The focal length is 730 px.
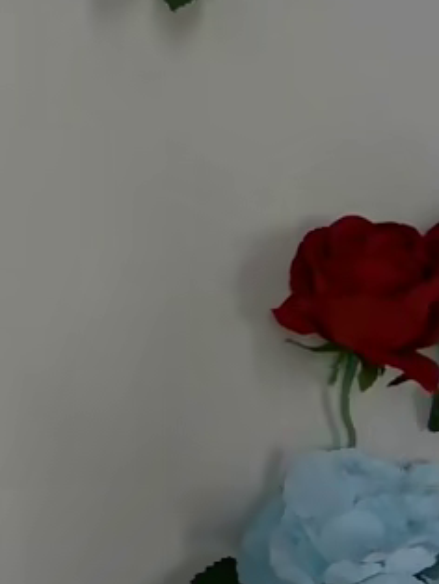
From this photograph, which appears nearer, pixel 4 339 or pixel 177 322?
pixel 4 339

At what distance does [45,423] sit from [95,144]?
0.452ft

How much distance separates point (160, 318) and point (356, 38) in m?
0.192

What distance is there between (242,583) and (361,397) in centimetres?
12.2

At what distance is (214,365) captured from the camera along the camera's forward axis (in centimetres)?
38.7

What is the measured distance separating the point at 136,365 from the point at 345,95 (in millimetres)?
188

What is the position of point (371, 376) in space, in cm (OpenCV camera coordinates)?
(7.5, 4.2, 38.4)

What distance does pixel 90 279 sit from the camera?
35.3 cm

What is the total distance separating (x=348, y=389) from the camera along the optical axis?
1.383 feet

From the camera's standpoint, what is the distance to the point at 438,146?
440 millimetres

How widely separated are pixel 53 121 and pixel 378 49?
0.636ft

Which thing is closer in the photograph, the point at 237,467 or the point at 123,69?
the point at 123,69

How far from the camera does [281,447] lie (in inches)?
16.09

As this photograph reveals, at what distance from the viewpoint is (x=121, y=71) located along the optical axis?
1.154ft

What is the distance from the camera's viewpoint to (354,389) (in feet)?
1.401

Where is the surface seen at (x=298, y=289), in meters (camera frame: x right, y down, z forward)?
(0.040, -0.002, 0.388)

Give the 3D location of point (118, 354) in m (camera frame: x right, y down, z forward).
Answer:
(-0.051, 0.031, 0.363)

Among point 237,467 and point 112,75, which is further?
point 237,467

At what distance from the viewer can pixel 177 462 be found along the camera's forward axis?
0.382 m

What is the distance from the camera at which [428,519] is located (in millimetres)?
371

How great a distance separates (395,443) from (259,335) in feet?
0.366
